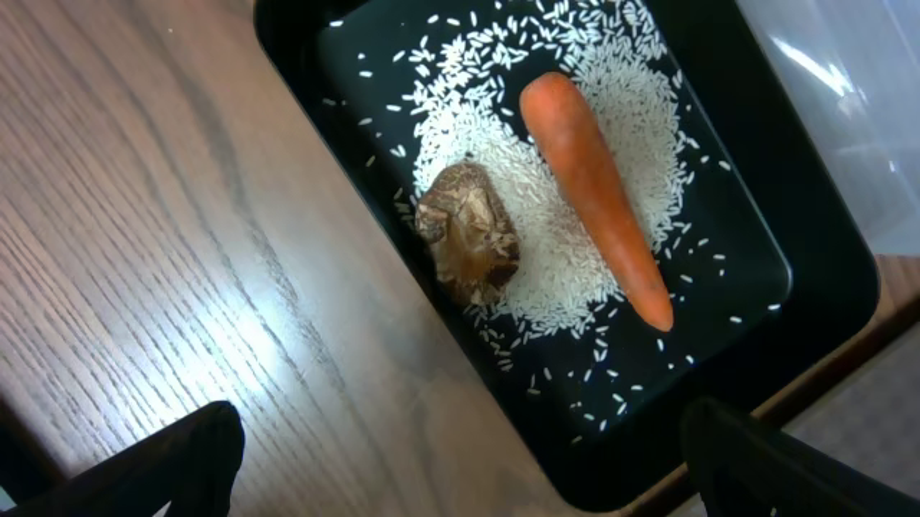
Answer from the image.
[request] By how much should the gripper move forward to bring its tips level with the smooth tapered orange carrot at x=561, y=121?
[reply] Approx. 5.7 in
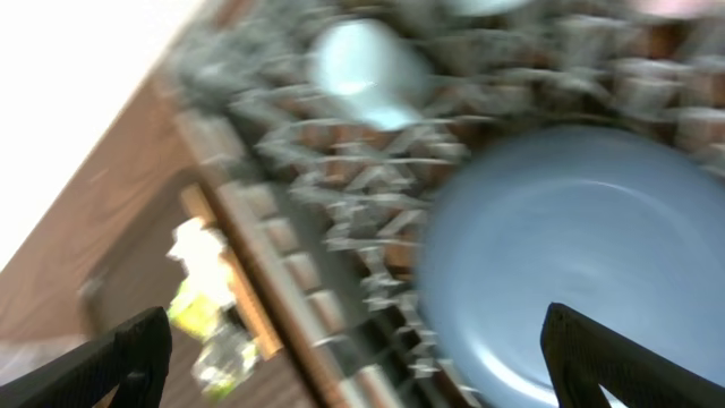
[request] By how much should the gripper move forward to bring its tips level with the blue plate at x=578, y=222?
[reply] Approx. 4.1 in
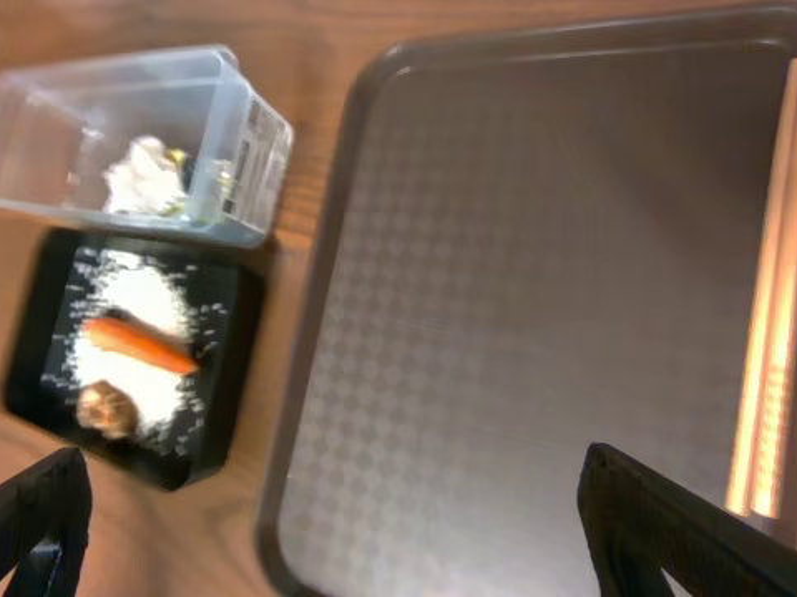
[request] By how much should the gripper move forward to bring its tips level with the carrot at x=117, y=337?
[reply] Approx. 13.4 in
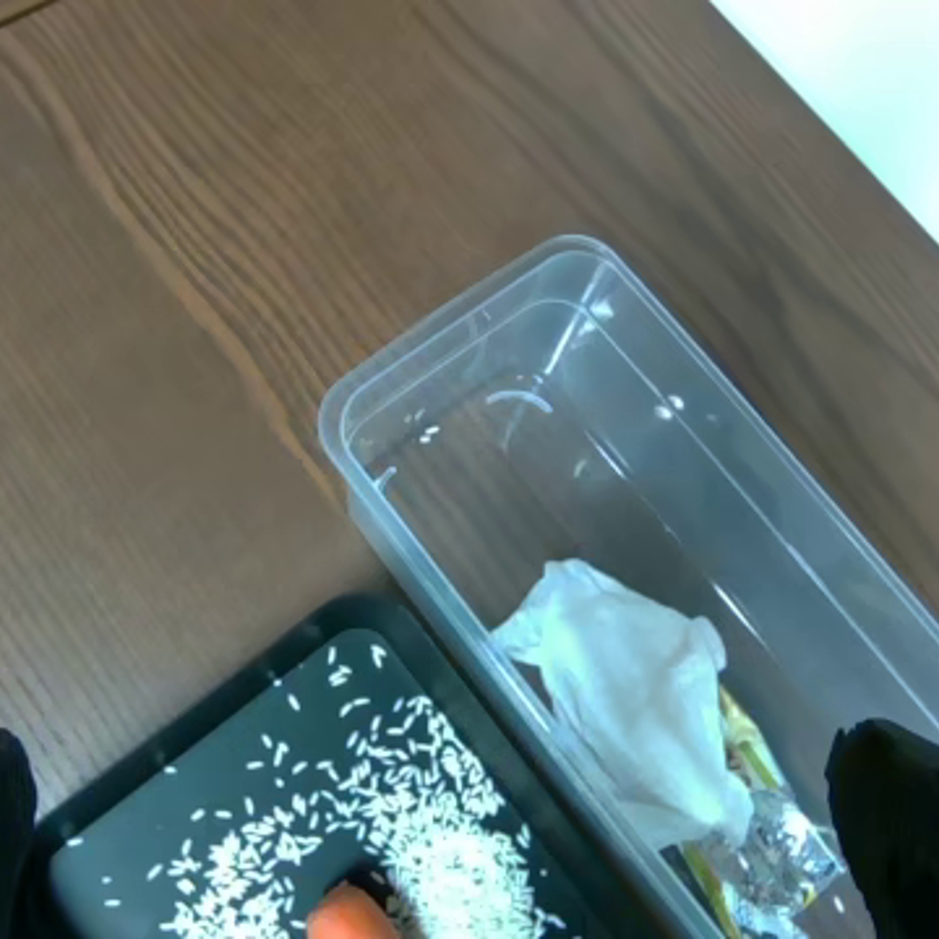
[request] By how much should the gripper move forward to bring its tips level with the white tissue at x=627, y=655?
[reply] Approx. 8.5 in
